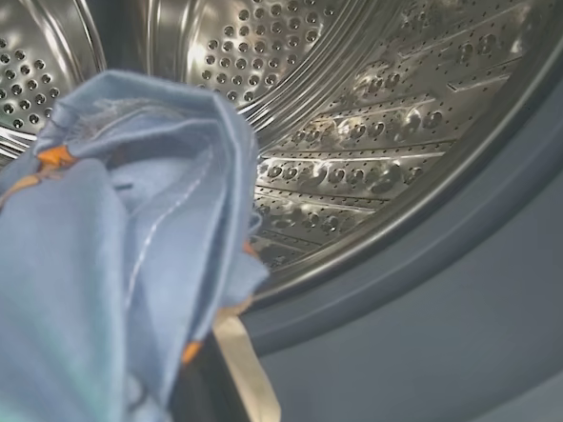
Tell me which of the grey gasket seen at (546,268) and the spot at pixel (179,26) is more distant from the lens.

the spot at pixel (179,26)

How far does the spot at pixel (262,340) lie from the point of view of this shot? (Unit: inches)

7.9 in

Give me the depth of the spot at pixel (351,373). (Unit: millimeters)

177 mm

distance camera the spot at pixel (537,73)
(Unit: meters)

0.188 m

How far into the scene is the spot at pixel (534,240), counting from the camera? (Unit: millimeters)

168 mm

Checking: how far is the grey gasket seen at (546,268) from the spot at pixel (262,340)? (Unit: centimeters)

9.9 cm

